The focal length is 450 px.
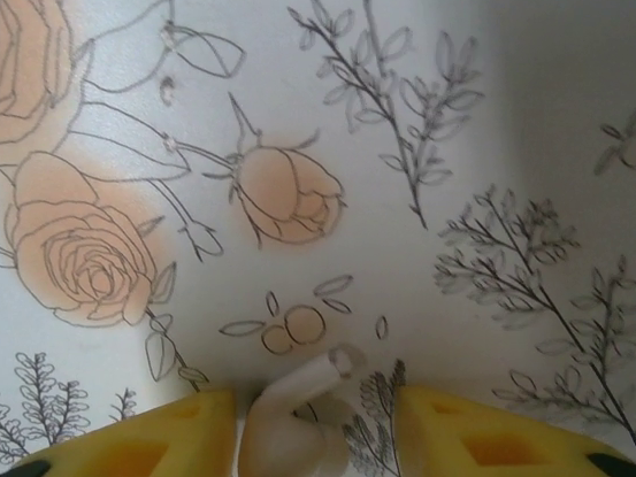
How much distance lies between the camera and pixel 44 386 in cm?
9.3

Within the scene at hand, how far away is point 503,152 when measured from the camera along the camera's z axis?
2.89 inches

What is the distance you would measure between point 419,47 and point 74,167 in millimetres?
59

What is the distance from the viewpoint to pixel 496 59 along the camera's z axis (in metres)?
0.067

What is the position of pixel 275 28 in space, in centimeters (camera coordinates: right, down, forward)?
(-0.6, -3.1, 6.6)

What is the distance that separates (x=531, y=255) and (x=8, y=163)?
0.092 metres

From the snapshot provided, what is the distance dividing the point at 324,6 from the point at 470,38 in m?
0.022

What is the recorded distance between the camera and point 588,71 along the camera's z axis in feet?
0.224

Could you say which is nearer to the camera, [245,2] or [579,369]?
[245,2]

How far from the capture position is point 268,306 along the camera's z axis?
0.085m

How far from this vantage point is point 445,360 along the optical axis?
9.0 cm

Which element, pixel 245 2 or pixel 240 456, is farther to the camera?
pixel 240 456

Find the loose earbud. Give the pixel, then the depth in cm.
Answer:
[285, 438], 8.7 cm

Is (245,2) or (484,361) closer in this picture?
(245,2)

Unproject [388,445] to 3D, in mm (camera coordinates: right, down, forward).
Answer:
(16, 46, 100)

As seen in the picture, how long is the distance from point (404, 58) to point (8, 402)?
10.5 cm

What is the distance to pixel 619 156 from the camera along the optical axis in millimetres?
74

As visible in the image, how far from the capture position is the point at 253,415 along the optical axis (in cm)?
8.9
